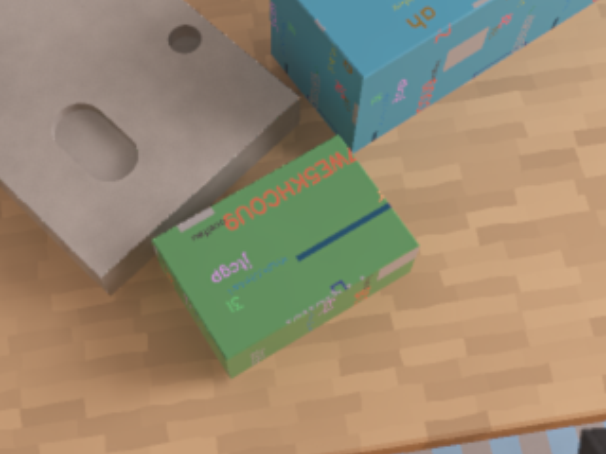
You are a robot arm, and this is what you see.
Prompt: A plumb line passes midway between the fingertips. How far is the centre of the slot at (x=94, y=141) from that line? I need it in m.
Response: 0.21 m

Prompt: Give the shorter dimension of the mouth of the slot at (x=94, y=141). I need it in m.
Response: 0.03 m

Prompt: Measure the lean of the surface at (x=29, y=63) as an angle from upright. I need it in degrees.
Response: 90°

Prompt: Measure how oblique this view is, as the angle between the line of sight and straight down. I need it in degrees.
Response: 24°

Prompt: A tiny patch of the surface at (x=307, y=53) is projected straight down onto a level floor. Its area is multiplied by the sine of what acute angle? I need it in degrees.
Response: 0°

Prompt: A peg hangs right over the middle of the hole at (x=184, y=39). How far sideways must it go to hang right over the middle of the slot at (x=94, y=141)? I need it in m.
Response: 0.07 m

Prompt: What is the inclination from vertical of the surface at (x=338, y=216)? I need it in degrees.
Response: 90°

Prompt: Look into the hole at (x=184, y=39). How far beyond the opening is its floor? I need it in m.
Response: 0.01 m

